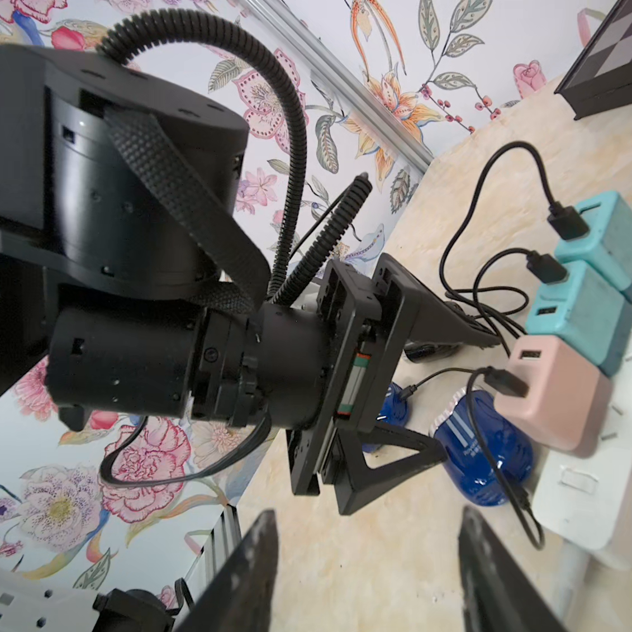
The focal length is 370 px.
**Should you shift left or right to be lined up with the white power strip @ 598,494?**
right

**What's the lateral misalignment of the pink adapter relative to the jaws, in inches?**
3.4 in to the right

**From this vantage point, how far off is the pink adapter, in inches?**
~6.7 in

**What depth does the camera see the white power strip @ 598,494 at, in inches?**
~6.7 in

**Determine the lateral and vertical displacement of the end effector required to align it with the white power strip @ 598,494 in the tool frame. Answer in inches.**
4.1 in to the right / 2.1 in down

